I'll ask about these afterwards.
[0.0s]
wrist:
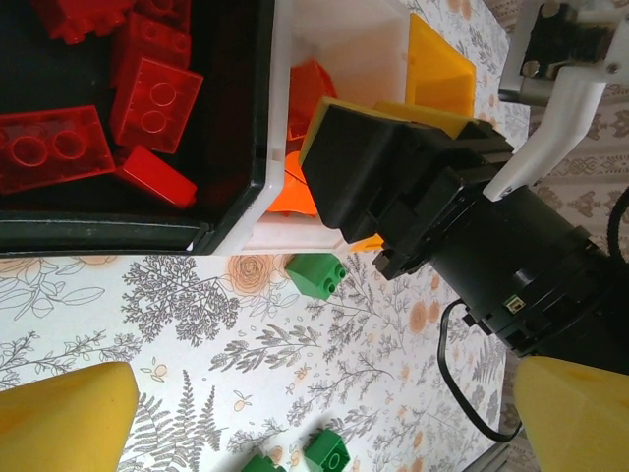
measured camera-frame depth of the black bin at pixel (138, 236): 18.8 cm
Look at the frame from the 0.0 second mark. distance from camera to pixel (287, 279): 31.1 cm
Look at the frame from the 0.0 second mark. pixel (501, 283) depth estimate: 15.5 cm
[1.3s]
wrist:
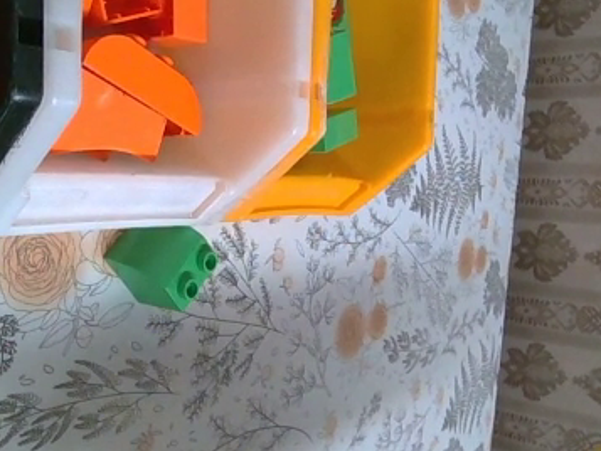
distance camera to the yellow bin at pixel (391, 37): 36.2 cm
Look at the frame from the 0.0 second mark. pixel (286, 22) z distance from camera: 19.5 cm
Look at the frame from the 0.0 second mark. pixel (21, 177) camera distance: 16.5 cm
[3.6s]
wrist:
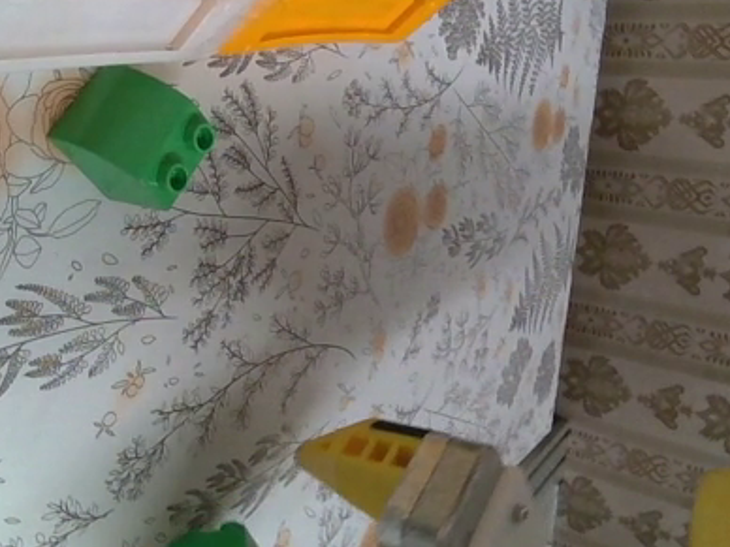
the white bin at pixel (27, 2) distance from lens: 15.1 cm
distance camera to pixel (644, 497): 77.8 cm
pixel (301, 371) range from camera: 35.3 cm
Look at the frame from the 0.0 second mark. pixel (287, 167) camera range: 25.6 cm
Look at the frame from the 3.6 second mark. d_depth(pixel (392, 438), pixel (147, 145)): 9.8 cm
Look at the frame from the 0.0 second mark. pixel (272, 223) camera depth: 23.9 cm
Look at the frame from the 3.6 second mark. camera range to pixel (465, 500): 21.5 cm
